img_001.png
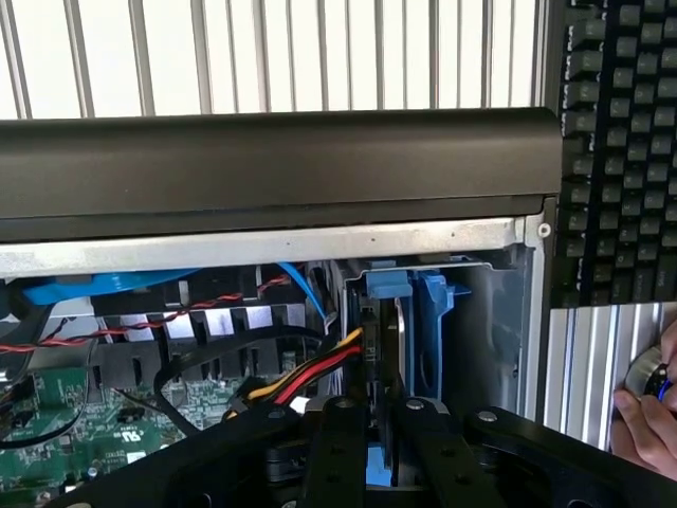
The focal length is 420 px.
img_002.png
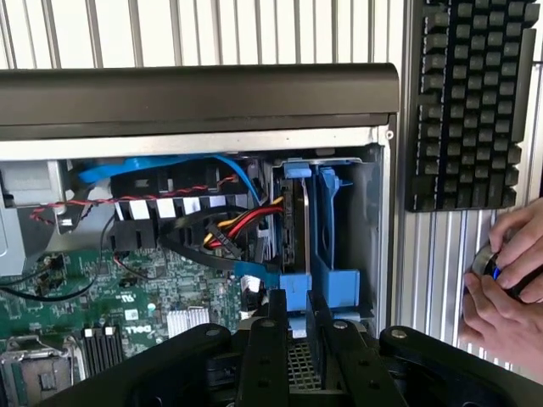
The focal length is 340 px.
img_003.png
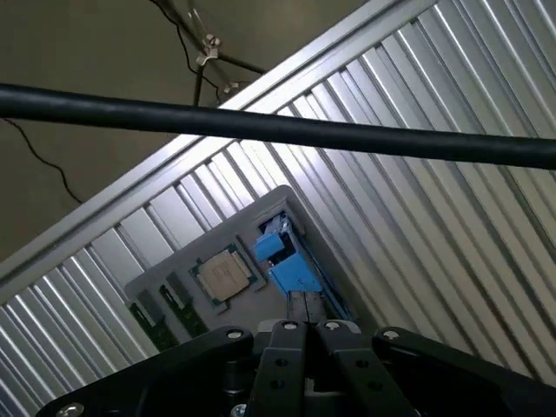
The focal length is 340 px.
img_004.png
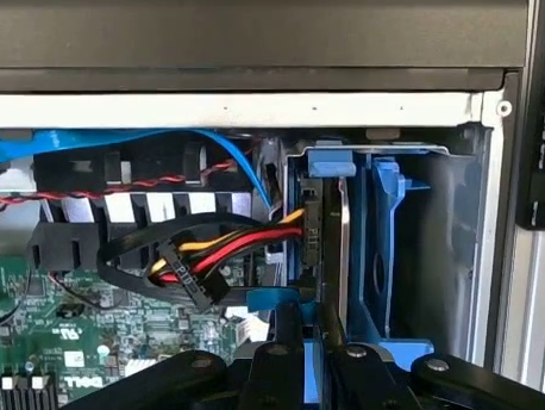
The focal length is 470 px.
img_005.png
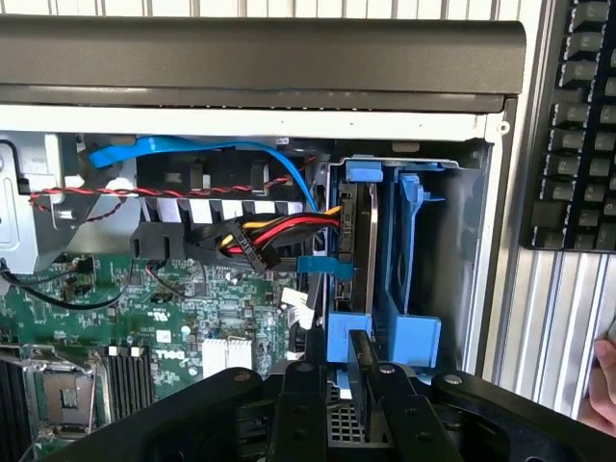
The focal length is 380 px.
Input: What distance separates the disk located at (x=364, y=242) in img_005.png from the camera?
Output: 18.4 cm
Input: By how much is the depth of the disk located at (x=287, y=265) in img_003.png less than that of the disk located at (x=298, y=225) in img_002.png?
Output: 3.3 cm
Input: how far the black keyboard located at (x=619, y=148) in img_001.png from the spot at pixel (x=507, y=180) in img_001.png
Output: 20.6 cm
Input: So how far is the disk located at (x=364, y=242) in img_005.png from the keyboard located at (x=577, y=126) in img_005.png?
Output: 21.8 cm
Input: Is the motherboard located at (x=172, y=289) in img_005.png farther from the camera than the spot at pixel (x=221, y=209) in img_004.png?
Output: Yes
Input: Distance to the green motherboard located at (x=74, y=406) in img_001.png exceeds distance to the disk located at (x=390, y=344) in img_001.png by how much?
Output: 12.7 cm
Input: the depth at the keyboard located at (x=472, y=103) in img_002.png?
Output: 33.9 cm
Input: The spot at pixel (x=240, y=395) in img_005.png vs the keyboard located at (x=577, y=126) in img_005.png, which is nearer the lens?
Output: The spot at pixel (x=240, y=395) in img_005.png
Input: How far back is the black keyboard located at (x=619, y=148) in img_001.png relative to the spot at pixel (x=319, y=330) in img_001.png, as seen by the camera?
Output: 6.8 cm
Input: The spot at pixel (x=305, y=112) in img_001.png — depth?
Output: 13.9 cm
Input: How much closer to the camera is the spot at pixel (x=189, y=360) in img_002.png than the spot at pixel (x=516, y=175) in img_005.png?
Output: 22.8 cm
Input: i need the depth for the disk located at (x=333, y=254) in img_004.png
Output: 18.0 cm
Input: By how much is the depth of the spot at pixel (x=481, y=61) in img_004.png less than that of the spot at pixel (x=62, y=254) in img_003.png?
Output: 22.0 cm
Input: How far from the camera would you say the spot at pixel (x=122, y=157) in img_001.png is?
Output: 12.7 cm
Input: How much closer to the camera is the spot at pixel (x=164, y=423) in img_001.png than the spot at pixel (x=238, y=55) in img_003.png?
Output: 86.7 cm
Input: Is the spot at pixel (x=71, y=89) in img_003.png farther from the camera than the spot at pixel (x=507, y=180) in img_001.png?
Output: Yes
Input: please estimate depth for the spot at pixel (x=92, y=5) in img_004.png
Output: 14.2 cm
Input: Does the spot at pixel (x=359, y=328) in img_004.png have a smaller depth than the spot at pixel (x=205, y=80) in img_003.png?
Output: Yes
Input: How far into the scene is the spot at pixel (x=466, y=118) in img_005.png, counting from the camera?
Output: 15.3 cm
